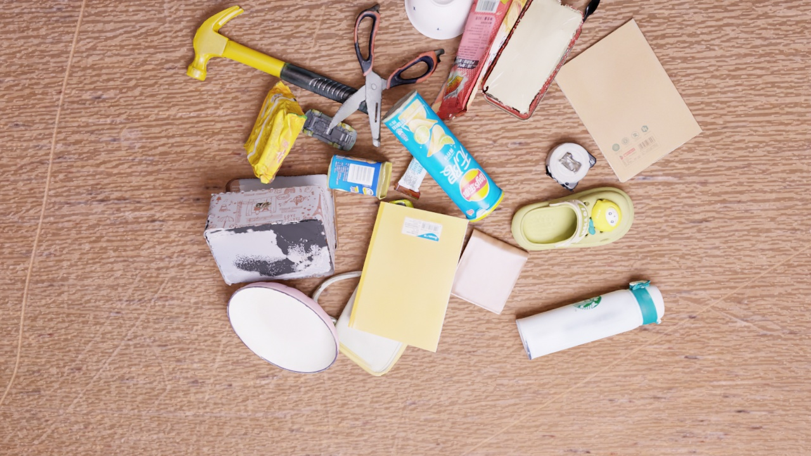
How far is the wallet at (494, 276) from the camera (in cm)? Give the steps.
Edges: (501, 240), (473, 304)
Real span parallel to the image plane ≈ 11.3 cm
Apparent span = √((501 − 473)² + (304 − 240)²) = 70 px
Focal length ≈ 580 px
Depth = focal length × real span / apparent span = 580 × 11.3 / 70 = 93.6 cm
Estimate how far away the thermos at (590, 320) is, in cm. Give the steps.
Edges: (521, 338), (662, 297)
Real span parallel to the image plane ≈ 23.4 cm
Apparent span = √((662 − 521)² + (338 − 297)²) = 147 px
Depth = focal length × real span / apparent span = 580 × 23.4 / 147 = 92.3 cm
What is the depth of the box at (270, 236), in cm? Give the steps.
Edges: (204, 231), (336, 231)
Real span parallel to the image plane ≈ 20.9 cm
Apparent span = 336 − 204 = 132 px
Depth = focal length × real span / apparent span = 580 × 20.9 / 132 = 91.8 cm
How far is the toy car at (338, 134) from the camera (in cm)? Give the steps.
Edges: (306, 119), (355, 142)
Real span parallel to the image plane ≈ 8.6 cm
Apparent span = √((355 − 306)² + (142 − 119)²) = 54 px
Depth = focal length × real span / apparent span = 580 × 8.6 / 54 = 92.4 cm
